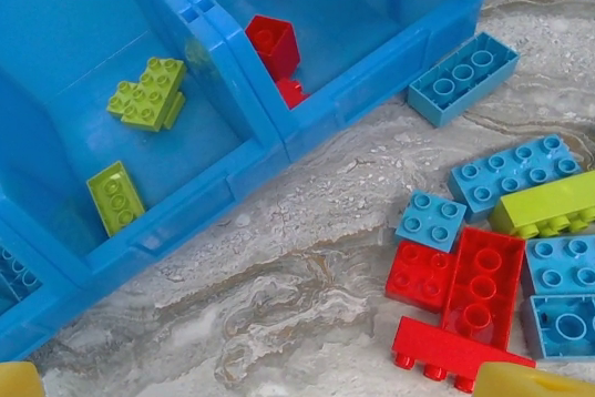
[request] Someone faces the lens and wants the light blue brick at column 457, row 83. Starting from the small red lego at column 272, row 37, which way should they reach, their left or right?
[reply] left
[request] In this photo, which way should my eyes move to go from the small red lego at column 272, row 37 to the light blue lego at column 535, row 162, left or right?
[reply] right
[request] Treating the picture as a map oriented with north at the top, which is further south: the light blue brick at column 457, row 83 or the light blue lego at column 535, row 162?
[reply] the light blue lego
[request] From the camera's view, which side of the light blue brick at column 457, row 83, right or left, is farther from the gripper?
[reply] right
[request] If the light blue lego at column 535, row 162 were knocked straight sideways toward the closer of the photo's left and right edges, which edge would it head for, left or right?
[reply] right
